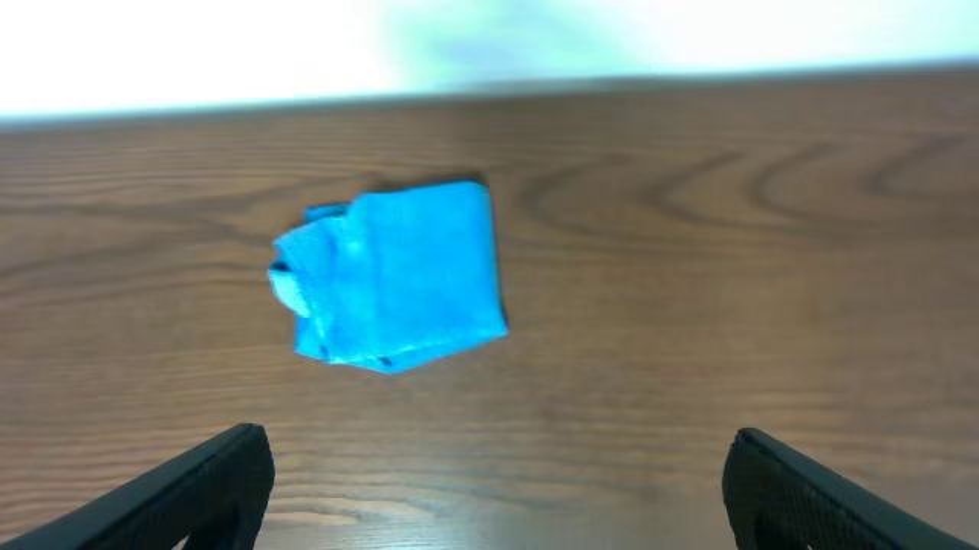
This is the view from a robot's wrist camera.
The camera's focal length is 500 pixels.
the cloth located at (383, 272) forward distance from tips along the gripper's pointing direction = 278 millimetres
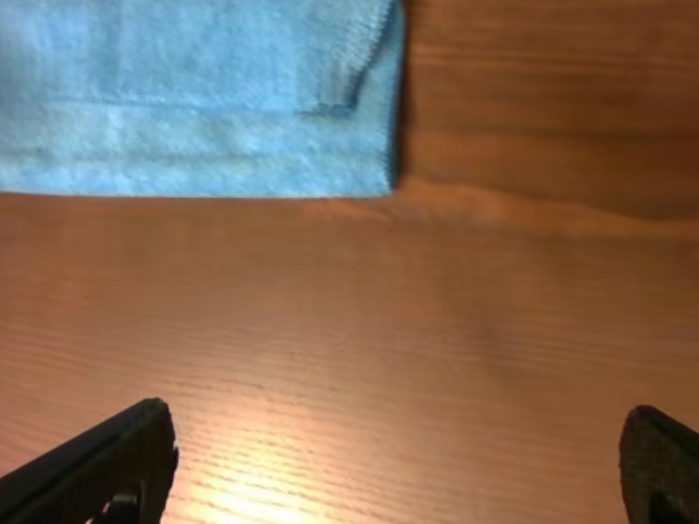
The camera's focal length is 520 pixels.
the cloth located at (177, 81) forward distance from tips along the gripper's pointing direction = 194 millimetres
